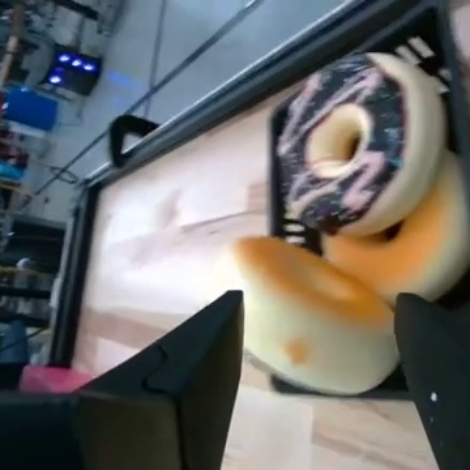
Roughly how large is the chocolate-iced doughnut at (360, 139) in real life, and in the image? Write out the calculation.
Physical size ≈ 7.7 cm
Opposite edges: (332, 233), (387, 54)
Apparent size = √((387 - 332)² + (233 - 54)²) = 187 px
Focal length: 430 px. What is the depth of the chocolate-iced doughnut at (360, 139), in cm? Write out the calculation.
Distance = focal length · physical size / apparent size = 430 · 7.7 / 187 = 17.7 cm
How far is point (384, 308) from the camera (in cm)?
16.2
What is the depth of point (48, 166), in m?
5.219
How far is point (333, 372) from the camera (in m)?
0.145
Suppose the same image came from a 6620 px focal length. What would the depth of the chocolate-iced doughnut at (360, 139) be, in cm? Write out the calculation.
Distance = focal length · physical size / apparent size = 6620 · 7.7 / 187 = 272.6 cm
